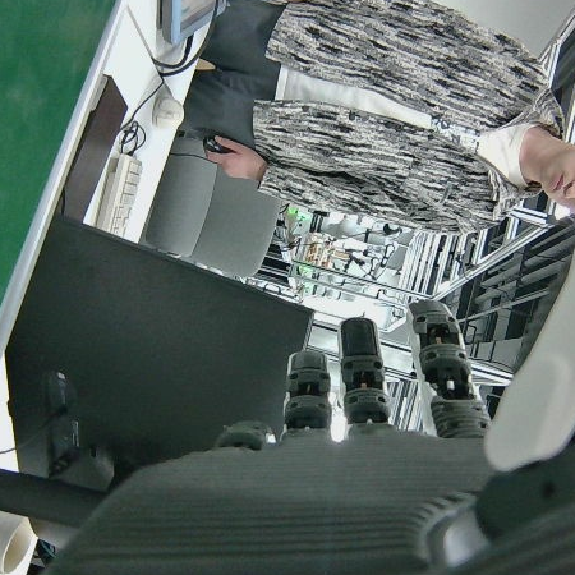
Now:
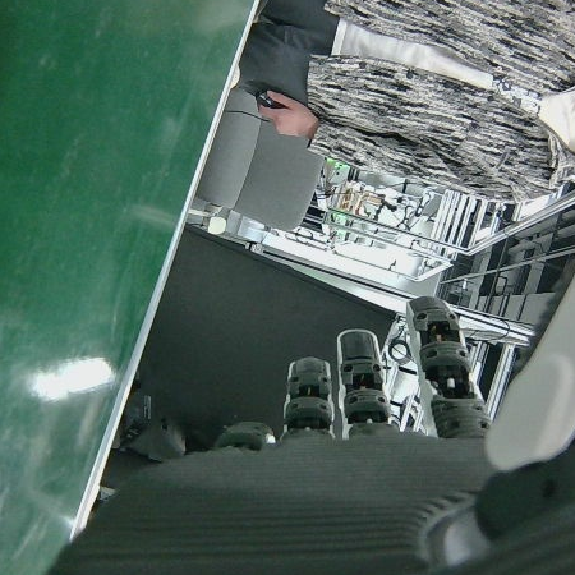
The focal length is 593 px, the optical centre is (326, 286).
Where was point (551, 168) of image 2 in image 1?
[493, 200]
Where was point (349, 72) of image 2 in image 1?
[292, 115]
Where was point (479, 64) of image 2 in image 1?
[417, 105]
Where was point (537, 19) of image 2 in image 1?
[471, 60]
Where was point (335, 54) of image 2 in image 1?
[278, 99]
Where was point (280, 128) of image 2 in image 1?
[229, 171]
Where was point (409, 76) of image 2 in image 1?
[351, 117]
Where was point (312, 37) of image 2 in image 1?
[256, 82]
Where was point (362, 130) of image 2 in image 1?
[309, 171]
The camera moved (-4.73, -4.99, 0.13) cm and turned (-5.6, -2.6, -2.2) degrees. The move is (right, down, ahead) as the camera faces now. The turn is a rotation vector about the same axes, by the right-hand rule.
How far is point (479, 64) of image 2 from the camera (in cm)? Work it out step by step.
In image 1: (417, 105)
Lens distortion: small
With the camera's turn undone = (417, 105) rotated by (5.6, 2.6, 2.2) degrees = (457, 42)
Disparity in x = 457 − 479 = -22 px
Pixels from centre = 457 − 326 = 131 px
Depth = (focal length × move right − pixels from centre × move ahead) ÷ disparity = (593 × (-4.73) − 131 × 0.13) ÷ (-22) = (-2804.89 − 17.03) ÷ (-22) = -2821.92 ÷ (-22) = 128.3 cm
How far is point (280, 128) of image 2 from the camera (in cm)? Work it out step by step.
In image 1: (229, 171)
Lens distortion: small
With the camera's turn undone = (229, 171) rotated by (5.6, 2.6, 2.2) degrees = (260, 107)
Disparity in y = 107 − 128 = -21 px
Pixels from centre = 107 − 286 = -179 px
Depth = (focal length × move down − pixels from centre × move ahead) ÷ disparity = (593 × (-4.99) − (-179) × 0.13) ÷ (-21) = (-2959.07 − (-23.27)) ÷ (-21) = -2935.8 ÷ (-21) = 139.8 cm
